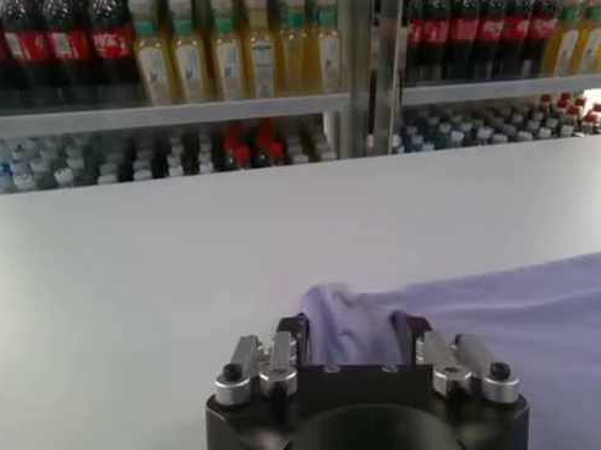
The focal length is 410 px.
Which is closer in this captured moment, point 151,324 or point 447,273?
point 151,324

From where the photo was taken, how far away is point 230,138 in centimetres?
99.8

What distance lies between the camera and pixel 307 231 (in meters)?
0.320

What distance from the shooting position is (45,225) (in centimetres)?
33.7

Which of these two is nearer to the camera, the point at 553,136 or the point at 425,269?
the point at 425,269

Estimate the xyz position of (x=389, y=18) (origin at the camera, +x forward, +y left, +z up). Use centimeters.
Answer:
(75.4, -16.9, 38.8)

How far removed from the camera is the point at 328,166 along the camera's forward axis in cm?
41.3

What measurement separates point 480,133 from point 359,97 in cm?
38.1

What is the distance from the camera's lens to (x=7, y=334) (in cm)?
24.2

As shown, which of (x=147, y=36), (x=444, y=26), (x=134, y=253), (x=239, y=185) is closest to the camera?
(x=134, y=253)

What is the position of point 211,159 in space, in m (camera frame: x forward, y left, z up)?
(0.993, 0.214, 0.158)

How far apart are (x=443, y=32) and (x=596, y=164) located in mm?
622

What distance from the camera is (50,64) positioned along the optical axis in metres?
0.796

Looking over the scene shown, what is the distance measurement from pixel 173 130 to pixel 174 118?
261 mm

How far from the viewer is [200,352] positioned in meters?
0.225

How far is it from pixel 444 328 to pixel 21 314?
25.7cm

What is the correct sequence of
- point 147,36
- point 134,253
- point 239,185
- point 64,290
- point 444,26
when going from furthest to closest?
1. point 444,26
2. point 147,36
3. point 239,185
4. point 134,253
5. point 64,290

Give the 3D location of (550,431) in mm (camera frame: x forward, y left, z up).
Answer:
(179, -117, -97)

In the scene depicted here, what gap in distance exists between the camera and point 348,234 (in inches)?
12.45

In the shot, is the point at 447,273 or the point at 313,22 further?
the point at 313,22

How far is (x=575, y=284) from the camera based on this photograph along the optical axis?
0.258 m

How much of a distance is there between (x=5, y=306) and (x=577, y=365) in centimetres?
33.8

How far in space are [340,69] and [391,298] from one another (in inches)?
29.55
